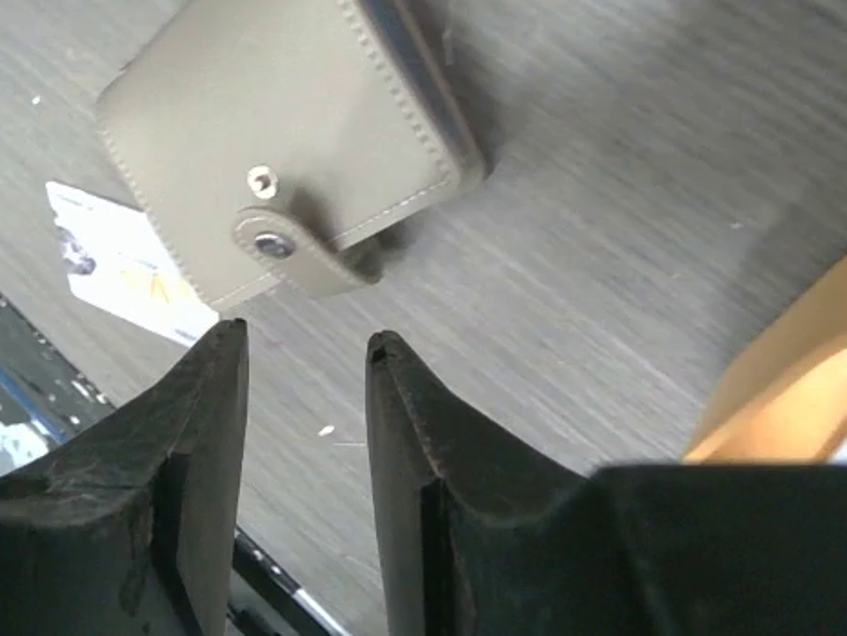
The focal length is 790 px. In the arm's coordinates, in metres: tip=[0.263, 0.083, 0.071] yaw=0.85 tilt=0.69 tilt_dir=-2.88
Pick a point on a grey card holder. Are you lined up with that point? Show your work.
Grey card holder: at (288, 139)
Where the gripper would land, going straight down: (457, 212)
Gap right in the picture ≈ -0.037 m
Gap up in the picture ≈ 0.018 m
Picture right, in the arm's axes = (cos(yaw), sin(yaw)) = (cos(0.85), sin(0.85)) = (0.660, 0.751)
Picture up, in the arm's axes = (-sin(yaw), cos(yaw)) = (-0.751, 0.660)
Move = gap right × picture right + gap up × picture up = -0.037 × (0.660, 0.751) + 0.018 × (-0.751, 0.660) = (-0.038, -0.016) m
Target = tip + move = (0.263, 0.083) + (-0.038, -0.016) = (0.225, 0.067) m
Length of the move = √((-0.038)² + (-0.016)²) = 0.041 m
Lined up (within 0.02 m)? 0.041 ≥ 0.02, so no
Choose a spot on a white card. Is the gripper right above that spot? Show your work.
White card: at (122, 271)
Where the gripper would land, going straight down: (457, 212)
Gap right in the picture ≈ -0.138 m
Gap up in the picture ≈ -0.067 m
Picture right, in the arm's axes = (cos(yaw), sin(yaw)) = (cos(0.85), sin(0.85)) = (0.660, 0.751)
Picture up, in the arm's axes = (-sin(yaw), cos(yaw)) = (-0.751, 0.660)
Move = gap right × picture right + gap up × picture up = -0.138 × (0.660, 0.751) + (-0.067) × (-0.751, 0.660) = (-0.041, -0.148) m
Target = tip + move = (0.263, 0.083) + (-0.041, -0.148) = (0.222, -0.065) m
Length of the move = √((-0.041)² + (-0.148)²) = 0.154 m
Lined up (within 0.02 m)? 0.154 ≥ 0.02, so no
